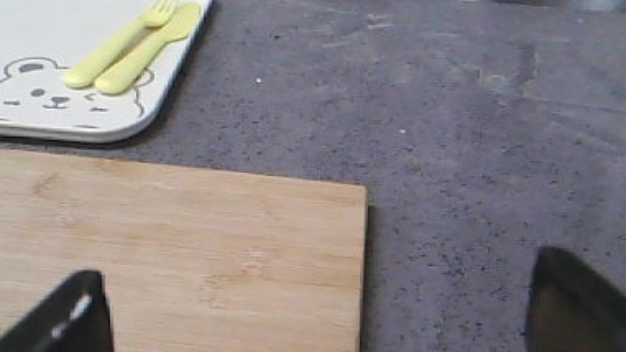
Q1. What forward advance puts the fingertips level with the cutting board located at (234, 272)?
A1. Still 23.2 centimeters.

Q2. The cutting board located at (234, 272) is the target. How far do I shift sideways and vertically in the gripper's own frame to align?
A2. Move 4.1 centimeters left and 14.1 centimeters down.

